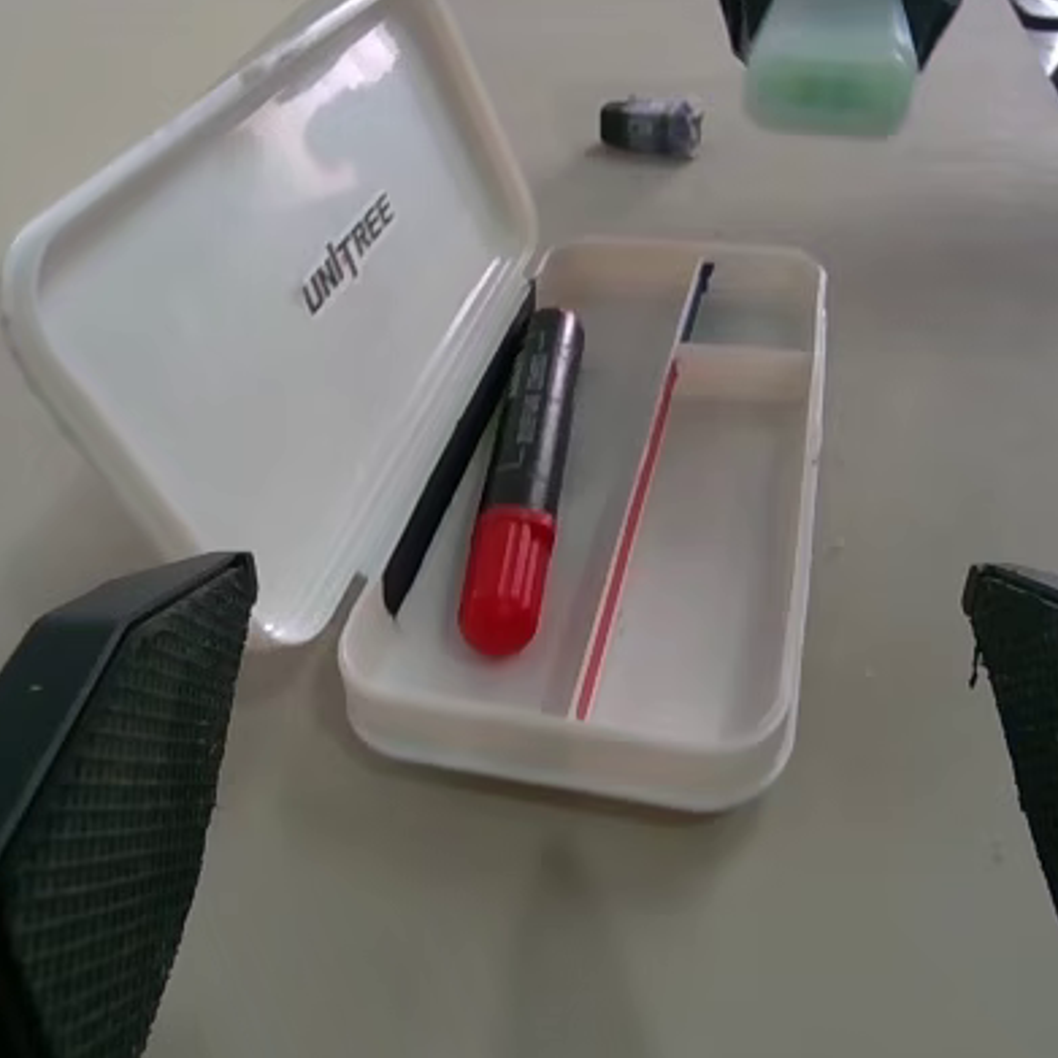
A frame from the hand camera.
> in the photo, does the pale green marker at 832,66 have to go down or up to get to the lid? Return JSON.
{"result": "down"}
> Is the red marker at 531,442 too wide for the fingers, given they open to 3 cm? Return JSON.
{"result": false}
> To place the pale green marker at 832,66 at the red marker at 531,442, which direction across the image would it travel, left or right? Return JSON.
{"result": "left"}
> Relative to the red marker at 531,442, how far left/right, up/down and forward/back is the lid at 261,315, using the camera's directions? (in centimetres) Count left and down and forward as positive. Return JSON.
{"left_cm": 5.4, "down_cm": -2.2, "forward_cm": -4.6}
